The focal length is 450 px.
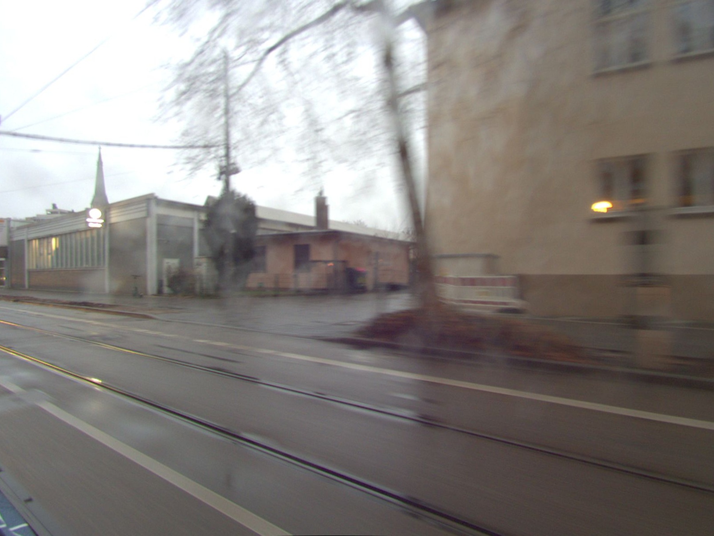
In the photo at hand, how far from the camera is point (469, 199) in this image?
21215mm

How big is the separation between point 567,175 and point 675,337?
4.70 meters

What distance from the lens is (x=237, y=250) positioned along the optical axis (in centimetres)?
2277

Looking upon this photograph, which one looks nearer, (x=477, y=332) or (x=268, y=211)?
(x=477, y=332)

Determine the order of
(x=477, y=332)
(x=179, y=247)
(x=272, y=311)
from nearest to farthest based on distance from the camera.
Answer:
(x=477, y=332), (x=272, y=311), (x=179, y=247)

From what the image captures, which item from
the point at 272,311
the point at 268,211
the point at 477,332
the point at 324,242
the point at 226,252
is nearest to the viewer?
the point at 477,332

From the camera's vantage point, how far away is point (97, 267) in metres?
30.6

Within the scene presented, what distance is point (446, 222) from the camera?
21.7 metres

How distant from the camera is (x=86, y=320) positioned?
540 inches

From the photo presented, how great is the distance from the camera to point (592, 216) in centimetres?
1212

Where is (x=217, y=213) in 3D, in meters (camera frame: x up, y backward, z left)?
(2.72, -22.63, 7.19)

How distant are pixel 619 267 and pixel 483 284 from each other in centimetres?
356

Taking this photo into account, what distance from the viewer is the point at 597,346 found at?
7.79m

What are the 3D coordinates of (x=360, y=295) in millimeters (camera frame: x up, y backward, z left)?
(-1367, -23278, -163)

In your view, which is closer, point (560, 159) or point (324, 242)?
point (560, 159)

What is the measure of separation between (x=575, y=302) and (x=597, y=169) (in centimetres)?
351

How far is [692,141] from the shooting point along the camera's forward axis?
1117 cm

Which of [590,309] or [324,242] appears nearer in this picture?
[590,309]

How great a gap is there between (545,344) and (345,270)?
17.3 meters

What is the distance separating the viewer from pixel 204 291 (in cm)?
2258

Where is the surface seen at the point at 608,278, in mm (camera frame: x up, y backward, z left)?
(-250, -11966, -6550)

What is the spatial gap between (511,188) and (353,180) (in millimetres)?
9785

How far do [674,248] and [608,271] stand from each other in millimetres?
1487
